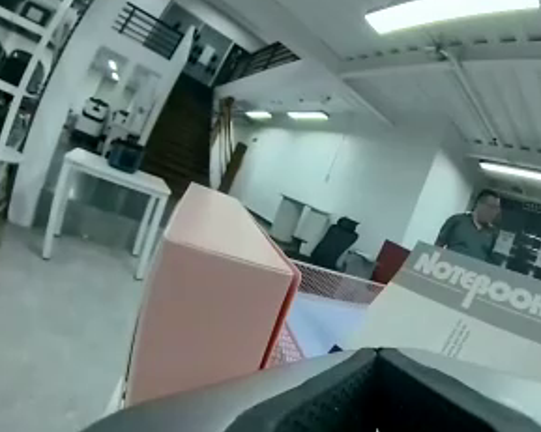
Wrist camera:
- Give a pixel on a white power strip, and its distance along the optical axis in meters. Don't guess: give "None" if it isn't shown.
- None
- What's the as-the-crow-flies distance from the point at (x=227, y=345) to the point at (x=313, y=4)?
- 3.12 m
